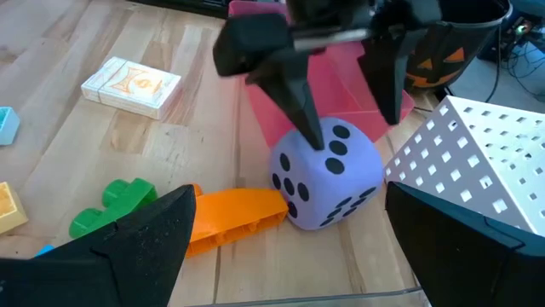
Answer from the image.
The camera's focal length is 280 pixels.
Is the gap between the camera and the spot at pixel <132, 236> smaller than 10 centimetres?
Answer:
yes
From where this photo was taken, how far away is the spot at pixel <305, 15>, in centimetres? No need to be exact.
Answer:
Estimated at 21 centimetres.
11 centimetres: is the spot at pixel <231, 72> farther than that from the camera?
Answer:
yes
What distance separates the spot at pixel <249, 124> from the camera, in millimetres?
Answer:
It's 352 millimetres away.
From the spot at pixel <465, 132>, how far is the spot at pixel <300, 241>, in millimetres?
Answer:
That's roughly 174 millimetres.
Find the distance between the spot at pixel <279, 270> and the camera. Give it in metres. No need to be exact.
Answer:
The camera is 0.25 metres from the spot at pixel <279, 270>.
